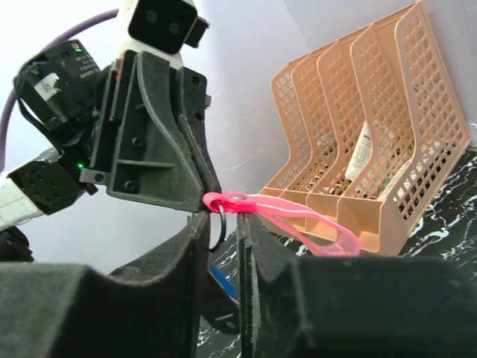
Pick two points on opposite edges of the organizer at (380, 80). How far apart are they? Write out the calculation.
Actual size ≈ 41.8 cm
Opposite edges: (288, 64), (451, 168)
Size in pixels = √((451 − 288)² + (168 − 64)²) = 193 px
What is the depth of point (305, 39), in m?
0.778
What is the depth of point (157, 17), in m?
0.213
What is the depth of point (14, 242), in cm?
43.3
